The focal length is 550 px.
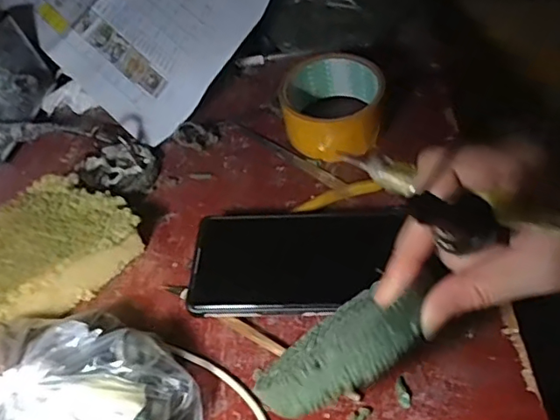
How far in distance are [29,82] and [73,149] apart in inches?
2.54

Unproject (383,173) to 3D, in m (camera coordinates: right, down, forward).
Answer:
(0.051, -0.018, 0.266)

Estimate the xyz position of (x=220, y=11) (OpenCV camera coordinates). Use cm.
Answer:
(-5.0, -17.5, 50.7)

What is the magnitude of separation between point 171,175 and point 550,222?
33.2cm

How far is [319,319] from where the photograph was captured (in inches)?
14.06

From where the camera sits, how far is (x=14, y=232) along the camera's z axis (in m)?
0.408

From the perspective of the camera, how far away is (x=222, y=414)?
1.093ft

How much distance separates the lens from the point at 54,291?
394mm

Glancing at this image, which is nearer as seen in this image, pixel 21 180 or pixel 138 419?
pixel 138 419

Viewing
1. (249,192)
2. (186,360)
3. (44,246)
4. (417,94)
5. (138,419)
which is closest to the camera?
(138,419)

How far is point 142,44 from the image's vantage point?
0.539 meters

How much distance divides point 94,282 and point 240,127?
18.8cm

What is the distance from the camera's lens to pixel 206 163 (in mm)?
488

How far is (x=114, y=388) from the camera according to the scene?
309mm

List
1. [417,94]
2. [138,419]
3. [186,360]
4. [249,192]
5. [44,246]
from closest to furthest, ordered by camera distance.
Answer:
[138,419]
[186,360]
[44,246]
[249,192]
[417,94]

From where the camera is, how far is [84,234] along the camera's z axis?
40.1cm

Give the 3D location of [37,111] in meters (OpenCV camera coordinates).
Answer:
(-0.225, -0.092, 0.560)

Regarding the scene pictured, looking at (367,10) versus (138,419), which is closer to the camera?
(138,419)

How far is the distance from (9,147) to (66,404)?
0.969 feet

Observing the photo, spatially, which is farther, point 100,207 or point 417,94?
point 417,94

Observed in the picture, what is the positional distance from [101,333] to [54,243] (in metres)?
0.096

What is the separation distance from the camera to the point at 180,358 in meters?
0.361

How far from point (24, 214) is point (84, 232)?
0.049 meters
